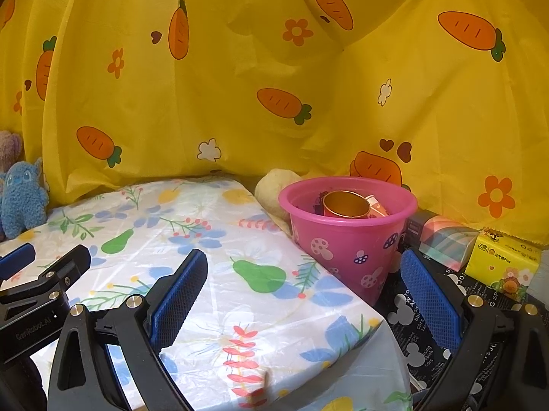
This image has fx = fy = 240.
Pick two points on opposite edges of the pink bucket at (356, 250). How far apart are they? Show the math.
Physical size ~ 20.7 cm
Edge pixels: (279, 200), (395, 250)
Apparent size = sqrt((395 - 279)**2 + (250 - 200)**2) = 126 px
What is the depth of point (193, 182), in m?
0.578
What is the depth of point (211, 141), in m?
0.545
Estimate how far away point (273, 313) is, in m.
0.248
